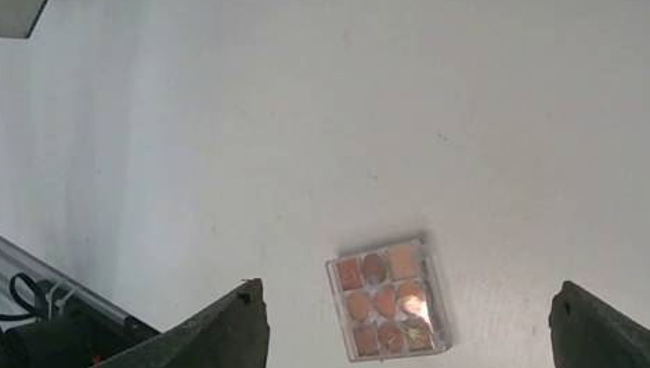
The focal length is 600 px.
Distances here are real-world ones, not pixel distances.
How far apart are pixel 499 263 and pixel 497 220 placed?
0.023 meters

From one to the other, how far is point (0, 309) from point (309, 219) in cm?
52.7

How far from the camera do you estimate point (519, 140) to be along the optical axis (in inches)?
11.32

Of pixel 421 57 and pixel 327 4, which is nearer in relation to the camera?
pixel 421 57

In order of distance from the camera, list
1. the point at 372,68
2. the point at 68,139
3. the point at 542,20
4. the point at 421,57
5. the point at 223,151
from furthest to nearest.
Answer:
1. the point at 68,139
2. the point at 223,151
3. the point at 372,68
4. the point at 421,57
5. the point at 542,20

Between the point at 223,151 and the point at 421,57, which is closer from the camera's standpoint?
the point at 421,57

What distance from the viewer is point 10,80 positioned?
68.3cm

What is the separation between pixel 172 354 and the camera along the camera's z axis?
99 millimetres

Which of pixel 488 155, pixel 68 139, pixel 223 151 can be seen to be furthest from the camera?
pixel 68 139

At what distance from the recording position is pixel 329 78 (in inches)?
14.64

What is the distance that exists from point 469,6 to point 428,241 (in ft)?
0.416

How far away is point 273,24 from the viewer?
0.403 metres

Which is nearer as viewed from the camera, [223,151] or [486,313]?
[486,313]

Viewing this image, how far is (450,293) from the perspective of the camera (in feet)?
1.056

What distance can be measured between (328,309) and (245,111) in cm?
14.8

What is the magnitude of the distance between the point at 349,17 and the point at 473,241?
0.151 meters

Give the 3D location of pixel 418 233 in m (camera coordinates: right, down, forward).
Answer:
(0.054, 0.028, 0.334)

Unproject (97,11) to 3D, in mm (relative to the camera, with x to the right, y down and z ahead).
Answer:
(-189, -145, 549)

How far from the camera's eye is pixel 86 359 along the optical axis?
1.874 ft

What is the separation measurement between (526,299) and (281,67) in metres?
0.216

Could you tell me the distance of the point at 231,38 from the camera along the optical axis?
431mm

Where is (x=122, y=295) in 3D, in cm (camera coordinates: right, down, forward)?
(-18.0, 10.2, 56.7)

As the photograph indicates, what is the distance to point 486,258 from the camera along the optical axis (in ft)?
1.001
